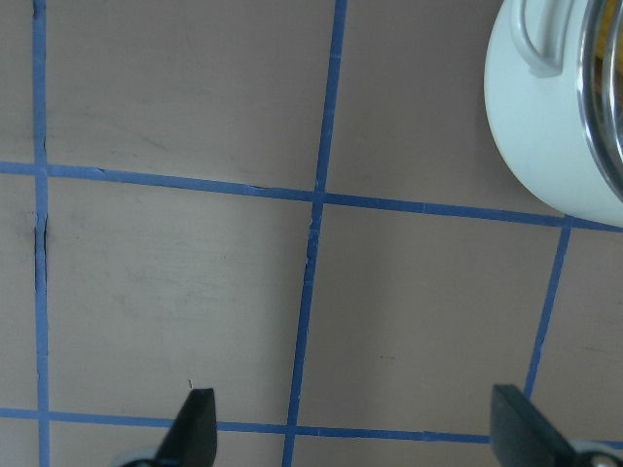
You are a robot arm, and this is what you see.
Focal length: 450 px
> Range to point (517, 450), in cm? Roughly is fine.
13 centimetres
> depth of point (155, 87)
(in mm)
376 millimetres
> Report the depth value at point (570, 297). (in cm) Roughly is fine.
44 centimetres
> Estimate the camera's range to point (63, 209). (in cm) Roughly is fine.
39 centimetres
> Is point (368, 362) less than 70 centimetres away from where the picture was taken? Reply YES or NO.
YES
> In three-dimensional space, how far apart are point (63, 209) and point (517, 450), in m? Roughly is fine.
0.39 metres
